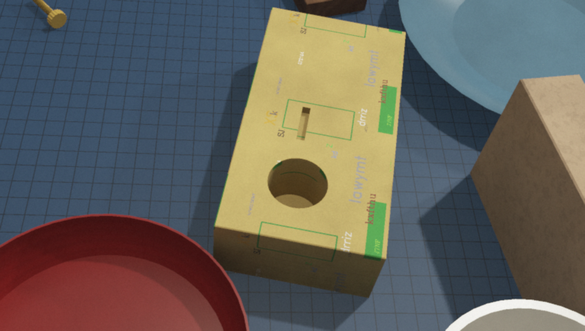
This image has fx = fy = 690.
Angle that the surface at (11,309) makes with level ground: 0°
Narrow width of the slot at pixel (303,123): 4 millimeters
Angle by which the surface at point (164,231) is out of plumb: 4°
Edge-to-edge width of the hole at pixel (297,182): 31 millimeters
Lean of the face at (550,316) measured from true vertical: 1°
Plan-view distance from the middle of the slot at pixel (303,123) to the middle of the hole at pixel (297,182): 40 millimeters
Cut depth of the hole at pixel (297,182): 35 millimeters
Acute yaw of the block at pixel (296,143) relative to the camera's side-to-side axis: 81°
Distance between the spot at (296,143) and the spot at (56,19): 198 millimeters
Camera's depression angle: 53°
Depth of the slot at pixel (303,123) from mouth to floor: 5 millimeters
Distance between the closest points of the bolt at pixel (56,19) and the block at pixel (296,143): 135 millimeters
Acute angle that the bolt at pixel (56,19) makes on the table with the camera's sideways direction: 46°
